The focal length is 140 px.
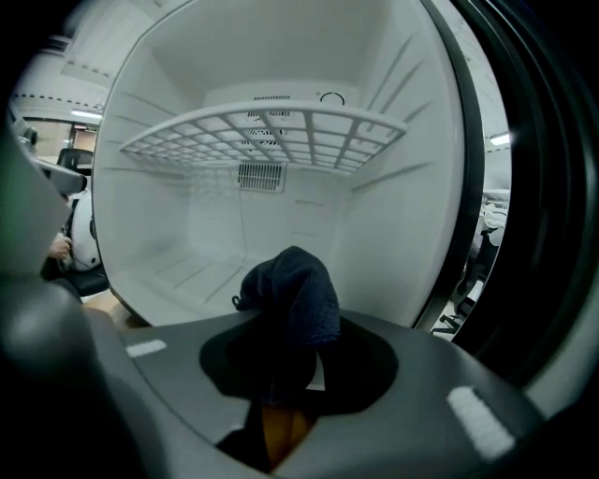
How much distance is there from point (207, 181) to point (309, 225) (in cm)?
24.7

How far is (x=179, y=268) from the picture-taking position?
0.213 metres

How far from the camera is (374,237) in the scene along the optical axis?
12.2 cm

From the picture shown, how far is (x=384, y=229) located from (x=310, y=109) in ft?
0.348

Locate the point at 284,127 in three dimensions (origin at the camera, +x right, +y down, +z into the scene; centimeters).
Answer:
(-1.5, -9.5, 10.5)

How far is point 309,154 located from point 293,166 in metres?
0.082

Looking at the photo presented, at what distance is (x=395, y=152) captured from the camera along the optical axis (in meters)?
0.092

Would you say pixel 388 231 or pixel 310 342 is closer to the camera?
pixel 310 342

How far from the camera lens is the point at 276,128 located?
10.8 cm

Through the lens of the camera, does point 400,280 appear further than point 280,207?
No

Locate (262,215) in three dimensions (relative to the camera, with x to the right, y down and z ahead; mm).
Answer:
(-77, -42, 275)

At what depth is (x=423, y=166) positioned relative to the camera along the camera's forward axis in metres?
0.063

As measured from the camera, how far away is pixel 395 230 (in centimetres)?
9.1

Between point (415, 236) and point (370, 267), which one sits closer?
point (415, 236)

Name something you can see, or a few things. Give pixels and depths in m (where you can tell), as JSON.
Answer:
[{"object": "wire shelf", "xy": [268, 132]}, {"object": "dark cloth", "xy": [292, 290], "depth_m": 0.079}]

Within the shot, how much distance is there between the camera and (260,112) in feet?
0.273

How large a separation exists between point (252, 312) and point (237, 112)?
14.5 cm

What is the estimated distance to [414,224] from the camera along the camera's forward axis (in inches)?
2.81
